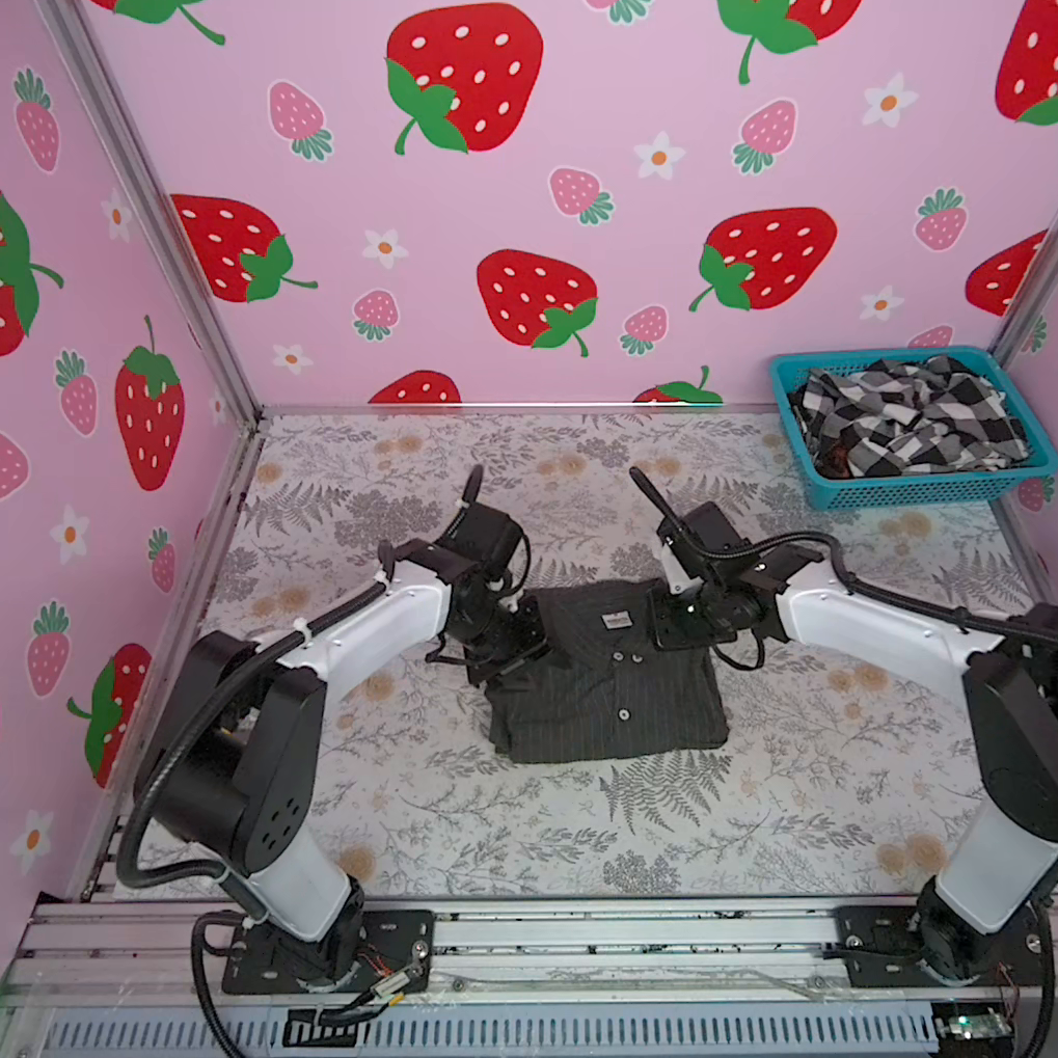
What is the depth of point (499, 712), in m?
0.893
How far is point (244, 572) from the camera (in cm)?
104.4
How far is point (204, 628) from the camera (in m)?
0.986
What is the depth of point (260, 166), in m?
0.947
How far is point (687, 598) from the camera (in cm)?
79.6
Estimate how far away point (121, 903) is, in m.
0.792
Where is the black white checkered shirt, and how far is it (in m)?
(863, 421), 1.079 m
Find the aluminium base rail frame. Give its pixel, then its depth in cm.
(101, 979), 74.0 cm
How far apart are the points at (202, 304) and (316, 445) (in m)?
0.257
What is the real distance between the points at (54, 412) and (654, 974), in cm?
85.4
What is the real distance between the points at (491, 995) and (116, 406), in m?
0.781
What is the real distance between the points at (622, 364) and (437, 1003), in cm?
86.1
